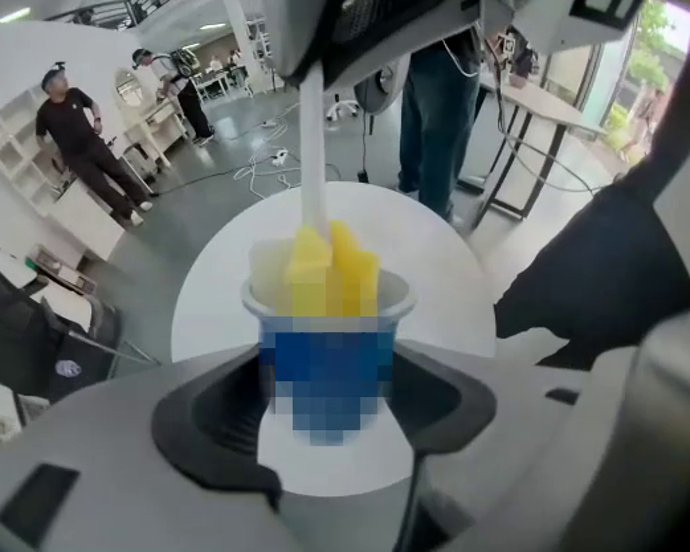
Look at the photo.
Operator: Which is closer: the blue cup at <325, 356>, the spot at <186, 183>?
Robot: I'd say the blue cup at <325, 356>.
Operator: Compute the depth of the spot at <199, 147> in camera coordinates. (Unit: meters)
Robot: The spot at <199, 147> sits about 2.011 m away.
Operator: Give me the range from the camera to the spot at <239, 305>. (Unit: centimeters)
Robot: Estimated at 28.2 cm.
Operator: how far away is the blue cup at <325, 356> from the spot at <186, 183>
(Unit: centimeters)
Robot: Around 251.3 cm, point to point.
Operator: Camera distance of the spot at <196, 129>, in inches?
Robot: It's 73.5 in away.
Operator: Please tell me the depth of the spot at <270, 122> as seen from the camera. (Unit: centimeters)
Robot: Somewhere near 214.7 cm.
